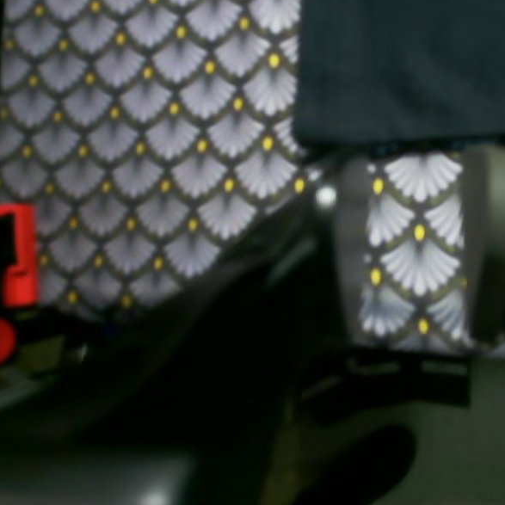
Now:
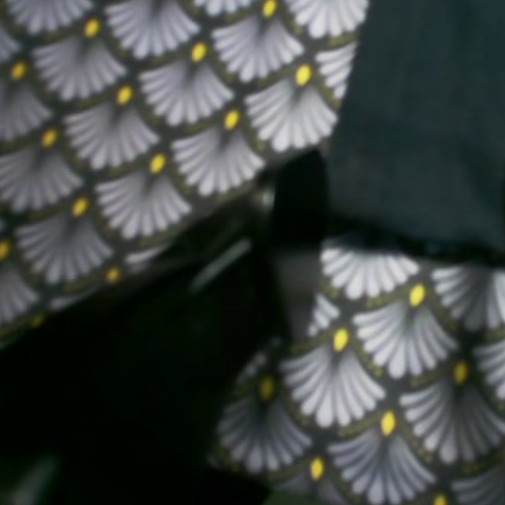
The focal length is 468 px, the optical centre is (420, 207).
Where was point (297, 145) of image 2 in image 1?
[281, 108]
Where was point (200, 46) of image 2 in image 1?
[210, 63]
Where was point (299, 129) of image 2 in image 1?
[279, 96]
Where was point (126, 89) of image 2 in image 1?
[174, 105]
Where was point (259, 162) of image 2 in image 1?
[259, 126]
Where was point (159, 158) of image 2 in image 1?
[202, 142]
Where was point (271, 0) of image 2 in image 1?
[244, 18]
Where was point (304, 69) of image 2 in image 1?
[273, 56]
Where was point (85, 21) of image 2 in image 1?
[143, 70]
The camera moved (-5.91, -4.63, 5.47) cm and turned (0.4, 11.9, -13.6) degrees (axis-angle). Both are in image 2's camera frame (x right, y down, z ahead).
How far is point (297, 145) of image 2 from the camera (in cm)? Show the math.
Same point in image 1: (281, 108)
Lens distortion: small
Corrected for the turn = (281, 108) rotated by (-0.4, -11.9, 13.6) degrees = (198, 59)
Parallax in x = 198 − 297 = -99 px
Pixels from centre = 198 − 420 = -222 px
Depth = (focal length × move right − pixels from centre × move ahead) / parallax = (468 × (-5.91) − (-222) × 5.47) / (-99) = (-2765.88 − (-1214.34)) / (-99) = -1551.54 / (-99) = 15.7 cm
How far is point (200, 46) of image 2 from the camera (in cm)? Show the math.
Same point in image 1: (210, 63)
Lens distortion: small
Corrected for the turn = (210, 63) rotated by (-0.4, -11.9, 13.6) degrees = (128, -13)
Parallax in x = 128 − 200 = -72 px
Pixels from centre = 128 − 420 = -292 px
Depth = (focal length × move right − pixels from centre × move ahead) / parallax = (468 × (-5.91) − (-292) × 5.47) / (-72) = (-2765.88 − (-1597.24)) / (-72) = -1168.64 / (-72) = 16.2 cm
